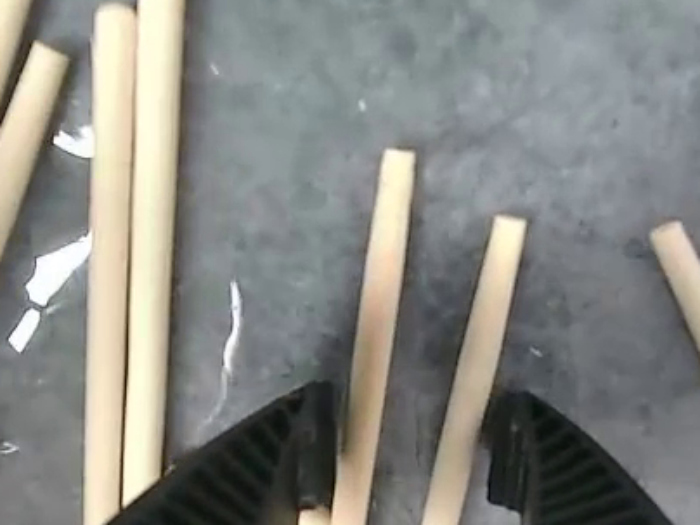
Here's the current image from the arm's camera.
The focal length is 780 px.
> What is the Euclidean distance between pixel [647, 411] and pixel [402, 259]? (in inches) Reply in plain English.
The distance of pixel [647, 411] from pixel [402, 259] is about 2.0 inches.
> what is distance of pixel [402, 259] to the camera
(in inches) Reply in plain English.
The distance from the camera to pixel [402, 259] is 5.0 inches.
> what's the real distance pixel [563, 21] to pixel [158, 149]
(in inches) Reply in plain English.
Going straight from pixel [563, 21] to pixel [158, 149] covers 2.5 inches.
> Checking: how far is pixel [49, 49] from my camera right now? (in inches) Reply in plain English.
The camera is separated from pixel [49, 49] by 4.8 inches.
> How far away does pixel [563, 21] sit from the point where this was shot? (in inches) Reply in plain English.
The distance between the camera and pixel [563, 21] comes out to 4.6 inches.
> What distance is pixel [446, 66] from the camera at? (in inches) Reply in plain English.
The estimated depth of pixel [446, 66] from the camera is 4.7 inches.
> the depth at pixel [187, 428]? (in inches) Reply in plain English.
The depth of pixel [187, 428] is 5.6 inches.
